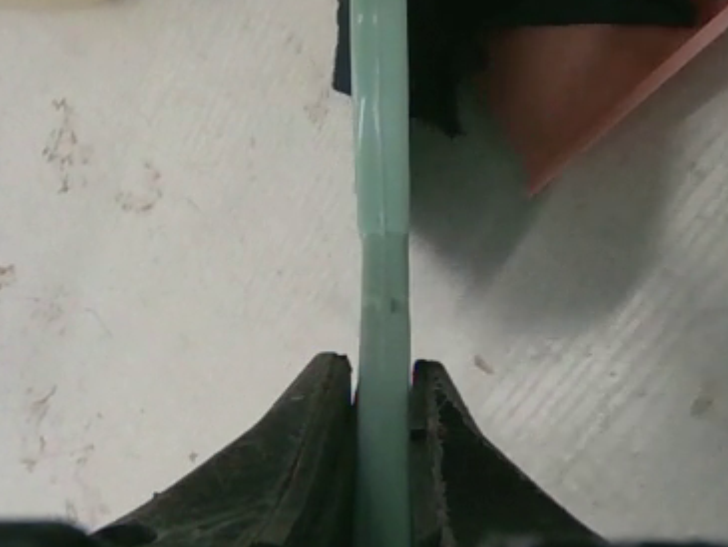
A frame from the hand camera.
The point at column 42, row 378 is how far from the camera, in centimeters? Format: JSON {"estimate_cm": 37.4}
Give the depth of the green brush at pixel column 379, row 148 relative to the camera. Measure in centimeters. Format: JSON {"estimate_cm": 12.2}
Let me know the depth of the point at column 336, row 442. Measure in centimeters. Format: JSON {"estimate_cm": 10.4}
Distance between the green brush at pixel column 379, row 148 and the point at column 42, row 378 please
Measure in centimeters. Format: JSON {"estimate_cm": 29.4}
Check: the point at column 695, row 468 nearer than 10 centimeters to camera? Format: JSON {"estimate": false}
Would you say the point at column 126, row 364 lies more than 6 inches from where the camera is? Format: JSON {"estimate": true}
